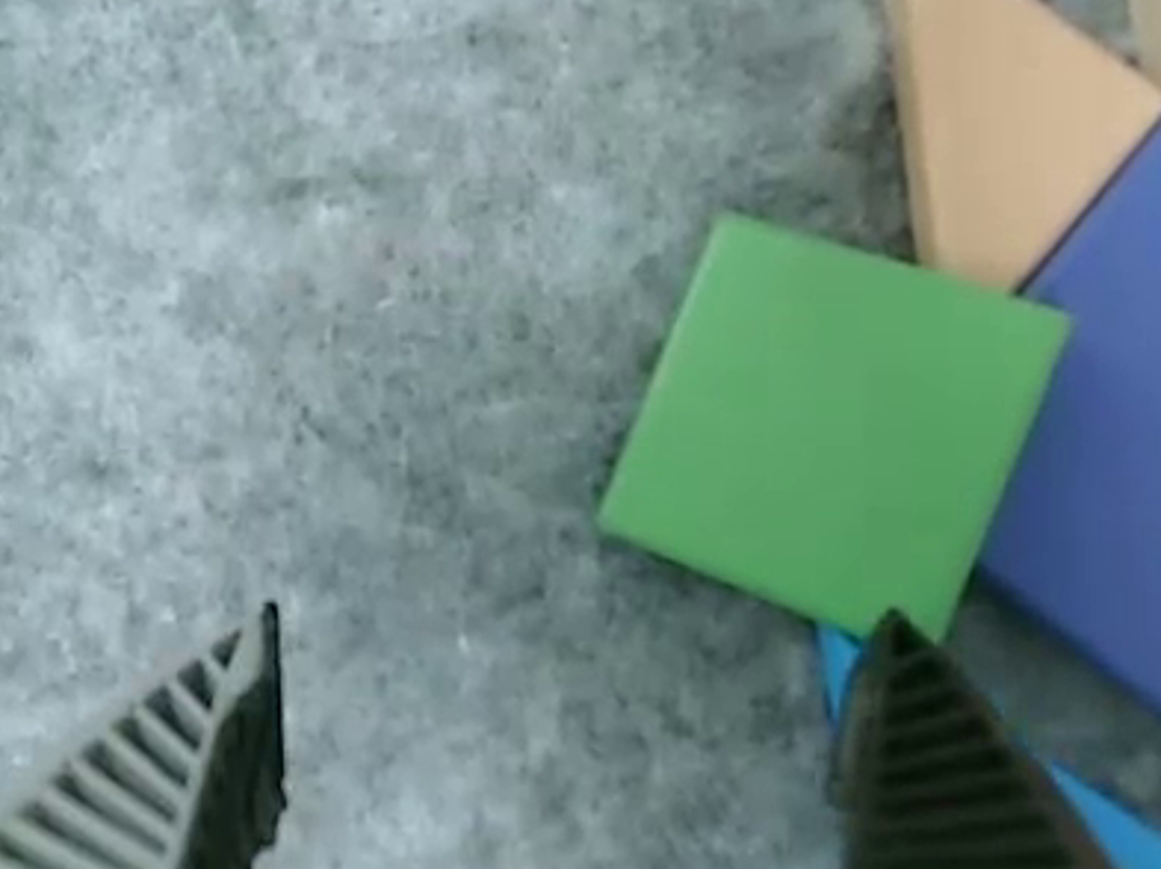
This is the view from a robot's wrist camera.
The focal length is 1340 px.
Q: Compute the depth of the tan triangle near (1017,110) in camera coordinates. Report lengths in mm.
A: 135 mm.
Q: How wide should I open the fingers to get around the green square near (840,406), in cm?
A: 3.5 cm.
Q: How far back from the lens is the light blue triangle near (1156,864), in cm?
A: 13.5 cm.
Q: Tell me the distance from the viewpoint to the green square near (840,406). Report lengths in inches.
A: 5.1 in.
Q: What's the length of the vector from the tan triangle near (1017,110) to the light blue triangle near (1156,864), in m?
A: 0.077 m.
